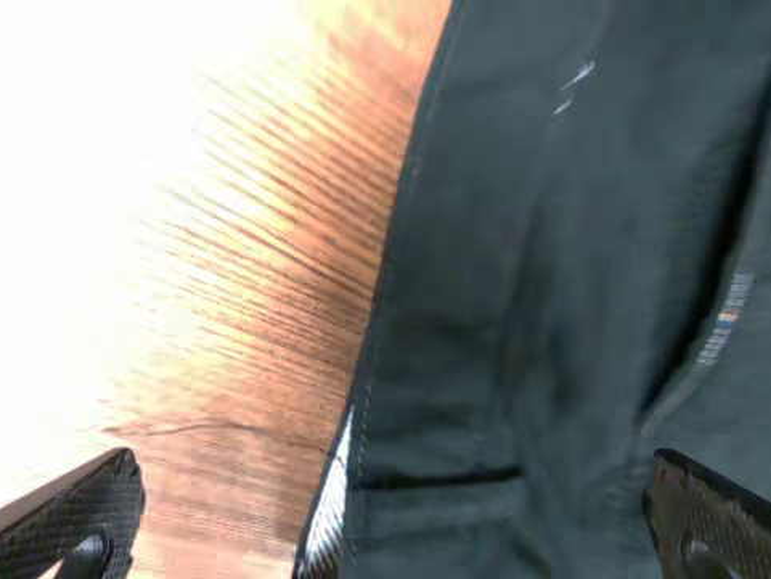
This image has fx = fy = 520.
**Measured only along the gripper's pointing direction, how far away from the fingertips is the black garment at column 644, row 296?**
approximately 3.0 inches

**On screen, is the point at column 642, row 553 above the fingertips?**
no

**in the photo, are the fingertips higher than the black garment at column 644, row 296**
no

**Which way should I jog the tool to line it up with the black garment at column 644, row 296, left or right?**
right

